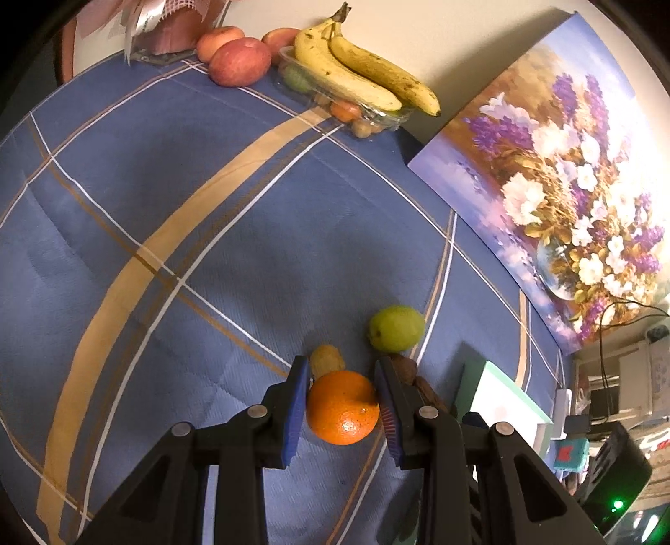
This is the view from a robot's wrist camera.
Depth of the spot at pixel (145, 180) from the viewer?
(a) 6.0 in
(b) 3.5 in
a
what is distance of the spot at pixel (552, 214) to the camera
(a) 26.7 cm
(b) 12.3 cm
a
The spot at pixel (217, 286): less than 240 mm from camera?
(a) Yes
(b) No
a
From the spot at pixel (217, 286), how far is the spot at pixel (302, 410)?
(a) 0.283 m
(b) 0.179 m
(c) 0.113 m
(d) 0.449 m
c
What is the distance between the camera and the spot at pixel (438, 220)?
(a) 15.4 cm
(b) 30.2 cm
b
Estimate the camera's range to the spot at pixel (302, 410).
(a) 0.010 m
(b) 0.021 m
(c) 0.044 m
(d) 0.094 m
d
